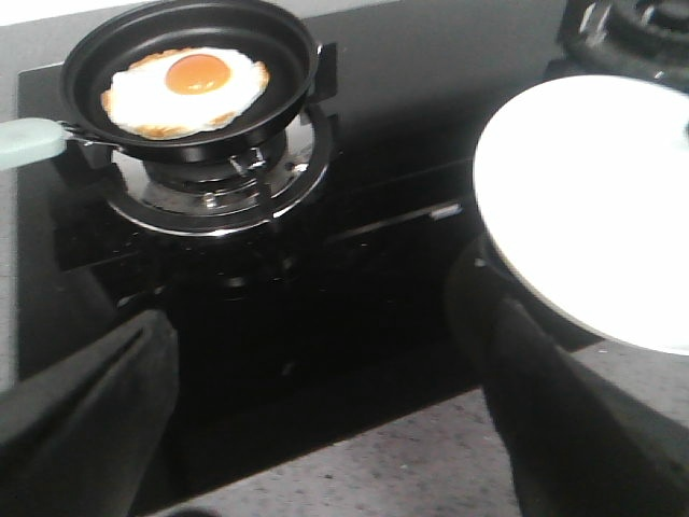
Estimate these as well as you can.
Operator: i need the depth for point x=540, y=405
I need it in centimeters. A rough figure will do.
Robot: about 9cm
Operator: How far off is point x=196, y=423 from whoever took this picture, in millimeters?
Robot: about 281mm
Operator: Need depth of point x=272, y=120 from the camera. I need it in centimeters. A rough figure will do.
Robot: about 31cm
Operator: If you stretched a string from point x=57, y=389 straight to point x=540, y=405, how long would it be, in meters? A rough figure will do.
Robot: about 0.07m
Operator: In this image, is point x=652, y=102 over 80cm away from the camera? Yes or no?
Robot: no
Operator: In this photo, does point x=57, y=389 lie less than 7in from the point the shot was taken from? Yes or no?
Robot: yes
